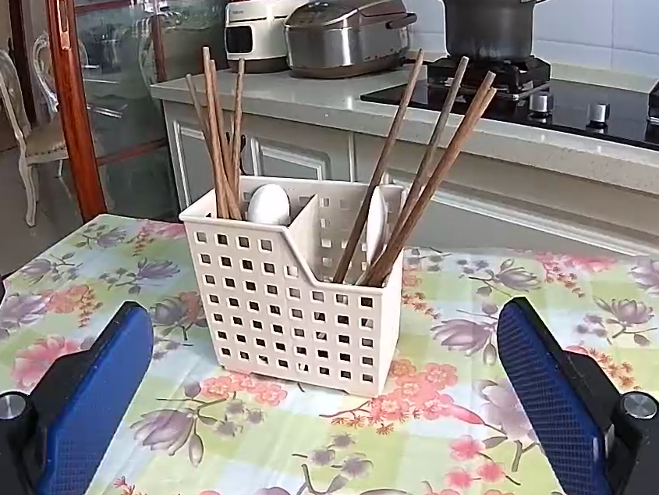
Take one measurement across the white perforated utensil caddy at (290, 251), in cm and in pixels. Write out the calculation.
Real size ~ 15.9 cm
Endpoints: (284, 378), (294, 180)
Size in the image = sqrt((294 - 284)**2 + (378 - 180)**2) = 198 px
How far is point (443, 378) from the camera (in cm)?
36.1
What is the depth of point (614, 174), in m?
0.559
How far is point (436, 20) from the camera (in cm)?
132.3
